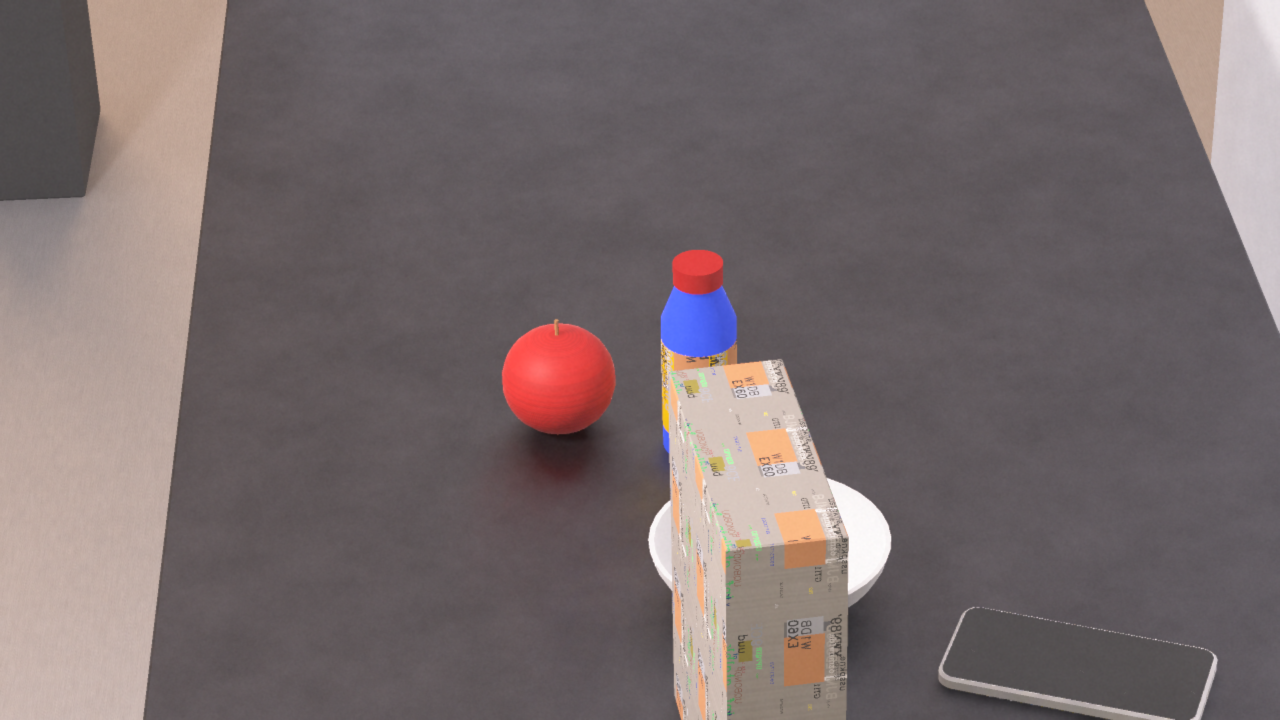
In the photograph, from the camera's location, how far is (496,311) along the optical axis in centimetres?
216.0

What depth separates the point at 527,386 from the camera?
2.002 metres

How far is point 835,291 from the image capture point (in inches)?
85.52

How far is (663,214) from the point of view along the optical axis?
226.2 cm

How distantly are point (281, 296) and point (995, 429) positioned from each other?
487 millimetres

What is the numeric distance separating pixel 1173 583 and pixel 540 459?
1.285 feet

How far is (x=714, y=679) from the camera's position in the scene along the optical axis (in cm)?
165.4

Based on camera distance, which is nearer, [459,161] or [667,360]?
[667,360]

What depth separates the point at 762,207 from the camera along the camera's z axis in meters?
2.267

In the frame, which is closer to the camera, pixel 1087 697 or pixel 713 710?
pixel 713 710

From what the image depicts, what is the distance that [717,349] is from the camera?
6.456 feet

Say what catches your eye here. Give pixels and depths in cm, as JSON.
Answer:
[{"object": "box", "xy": [753, 552], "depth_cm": 157.3}]

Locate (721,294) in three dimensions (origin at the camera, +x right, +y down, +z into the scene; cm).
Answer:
(4.8, -3.9, 196.3)

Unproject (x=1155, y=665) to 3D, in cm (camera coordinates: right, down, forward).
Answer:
(28.4, 16.8, 181.8)

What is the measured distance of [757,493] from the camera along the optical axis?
5.278 ft

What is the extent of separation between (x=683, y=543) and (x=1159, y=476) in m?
0.397

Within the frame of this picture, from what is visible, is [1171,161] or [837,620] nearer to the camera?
[837,620]

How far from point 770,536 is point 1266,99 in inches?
49.98
